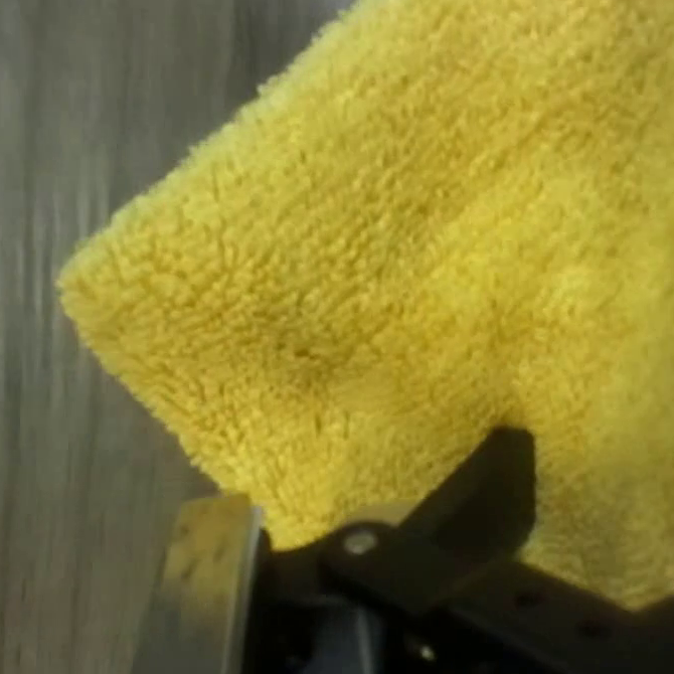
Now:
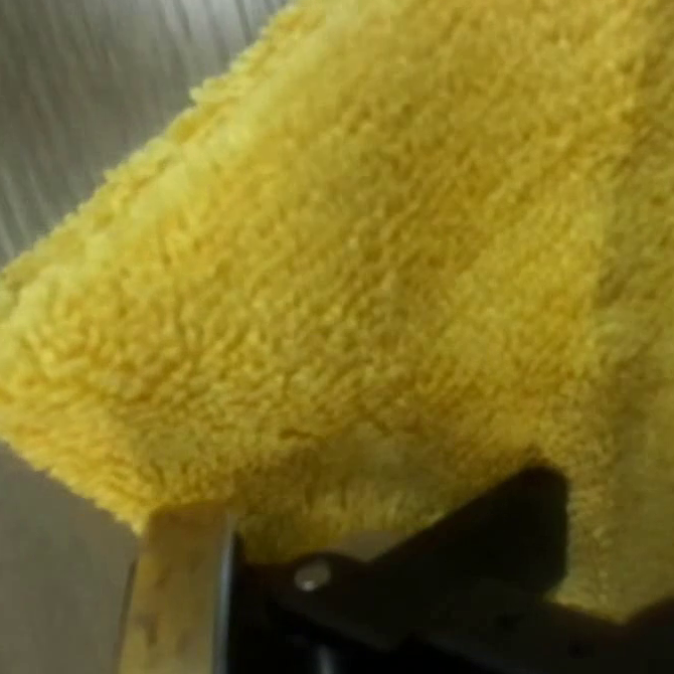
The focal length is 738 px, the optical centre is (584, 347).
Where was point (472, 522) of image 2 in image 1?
on the gripper
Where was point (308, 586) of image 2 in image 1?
on the gripper
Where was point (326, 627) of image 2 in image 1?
on the gripper
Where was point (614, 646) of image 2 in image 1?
on the gripper
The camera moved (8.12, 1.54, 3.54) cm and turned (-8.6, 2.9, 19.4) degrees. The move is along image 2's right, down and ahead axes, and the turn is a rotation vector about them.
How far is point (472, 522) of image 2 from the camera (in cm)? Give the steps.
Same point in image 1: it moves with the camera, so can't triangulate
Depth ≈ 10.8 cm
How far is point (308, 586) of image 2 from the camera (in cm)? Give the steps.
Same point in image 1: it moves with the camera, so can't triangulate
Depth ≈ 9.3 cm
